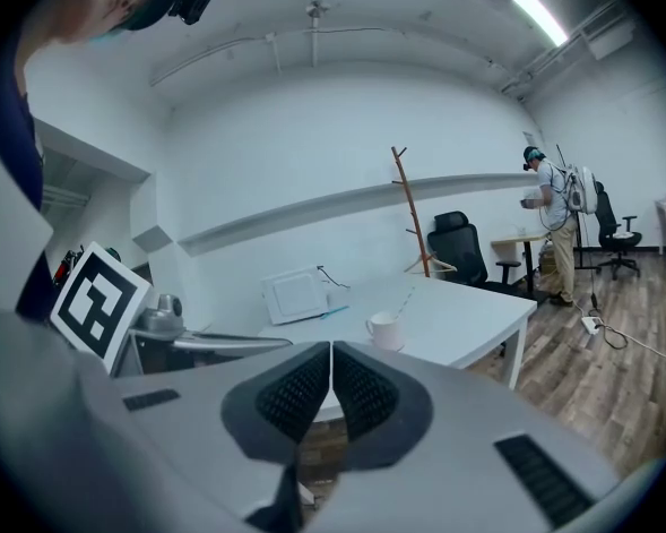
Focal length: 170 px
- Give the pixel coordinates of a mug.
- (x=385, y=329)
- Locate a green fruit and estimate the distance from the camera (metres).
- not in frame
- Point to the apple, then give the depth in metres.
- not in view
